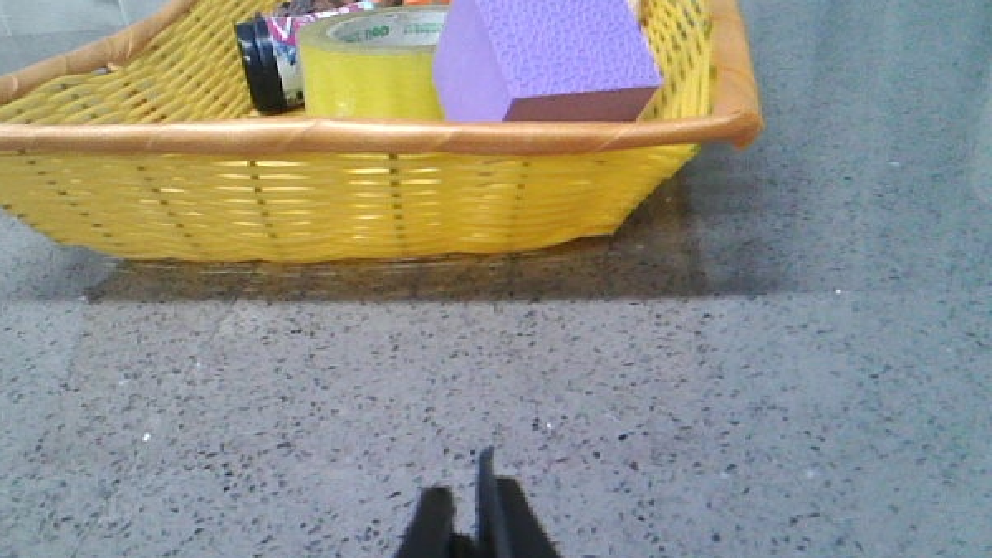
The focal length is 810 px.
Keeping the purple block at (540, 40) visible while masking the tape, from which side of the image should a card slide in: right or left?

left

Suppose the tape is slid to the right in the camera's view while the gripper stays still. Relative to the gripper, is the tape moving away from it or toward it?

toward it

